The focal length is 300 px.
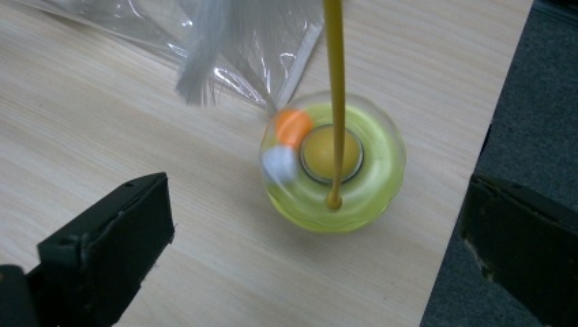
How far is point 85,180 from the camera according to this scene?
0.225 m

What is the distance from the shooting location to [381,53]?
9.77 inches

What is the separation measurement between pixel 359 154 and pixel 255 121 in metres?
0.096

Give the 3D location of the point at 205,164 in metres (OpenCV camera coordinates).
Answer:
(-0.064, 0.001, 0.227)

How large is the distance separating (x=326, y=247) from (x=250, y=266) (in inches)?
2.19

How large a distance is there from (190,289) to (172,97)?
0.148m

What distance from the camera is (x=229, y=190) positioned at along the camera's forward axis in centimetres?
22.2

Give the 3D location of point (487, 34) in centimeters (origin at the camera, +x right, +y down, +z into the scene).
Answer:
(17.1, -11.0, 25.2)

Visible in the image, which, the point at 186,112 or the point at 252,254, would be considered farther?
the point at 186,112

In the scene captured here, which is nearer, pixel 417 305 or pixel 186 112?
pixel 417 305

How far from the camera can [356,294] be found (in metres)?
0.203

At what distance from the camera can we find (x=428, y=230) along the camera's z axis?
0.213m

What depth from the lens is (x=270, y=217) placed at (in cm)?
21.7

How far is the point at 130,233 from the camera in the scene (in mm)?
69

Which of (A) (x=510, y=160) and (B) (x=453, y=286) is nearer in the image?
(B) (x=453, y=286)

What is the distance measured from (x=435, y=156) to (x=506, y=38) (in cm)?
12.7

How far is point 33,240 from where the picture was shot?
0.215m

